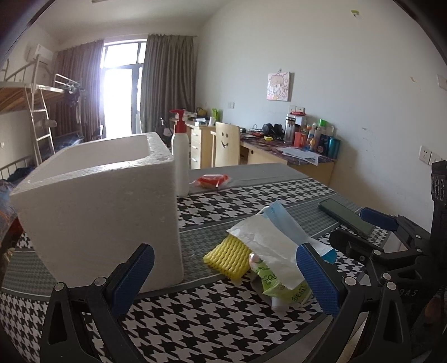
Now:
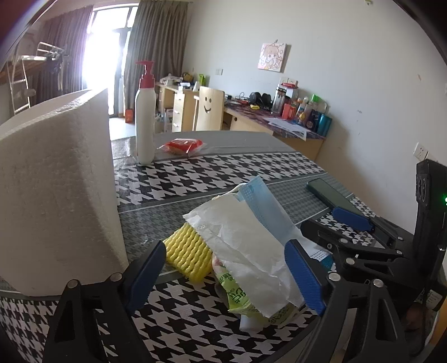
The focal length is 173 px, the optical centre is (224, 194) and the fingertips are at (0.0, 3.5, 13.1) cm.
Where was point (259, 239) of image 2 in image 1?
[281, 241]
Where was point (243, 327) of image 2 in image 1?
[274, 307]
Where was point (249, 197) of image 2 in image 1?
[272, 216]
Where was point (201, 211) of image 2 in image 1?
[240, 226]
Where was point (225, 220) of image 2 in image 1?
[257, 230]
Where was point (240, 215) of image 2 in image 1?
[267, 227]
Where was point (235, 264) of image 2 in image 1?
[266, 256]
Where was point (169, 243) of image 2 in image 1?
[213, 253]
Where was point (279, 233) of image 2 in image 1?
[296, 239]
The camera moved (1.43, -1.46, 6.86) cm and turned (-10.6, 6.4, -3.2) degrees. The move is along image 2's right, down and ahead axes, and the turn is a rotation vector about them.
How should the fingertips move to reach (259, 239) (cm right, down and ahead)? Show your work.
In image 1: (281, 241)
Lens distortion: too large to triangulate
Depth ≈ 13.2 cm
Right of the camera = (x − centre x) × depth / focal length = (259 − 224) × 13.2 / 173 = 2.7 cm
Down from the camera = (y − centre y) × depth / focal length = (239 − 194) × 13.2 / 173 = 3.4 cm
Offset = (right, down, depth) − fingertips = (2.7, 3.4, 13.2) − (0.0, 3.5, 13.1) = (2.7, -0.1, 0.1) cm
Would closing now pinch that exact spot? maybe
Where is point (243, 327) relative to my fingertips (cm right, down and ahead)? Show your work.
In image 1: (274, 307)
Lens distortion: too large to triangulate
Depth ≈ 11.1 cm
Right of the camera ≈ 1.5 cm
Down from the camera ≈ 11.0 cm
Offset = (right, down, depth) − fingertips = (1.5, 11.0, 11.1) − (0.0, 3.5, 13.1) = (1.5, 7.5, -2.0) cm
Would closing now pinch that exact spot? no
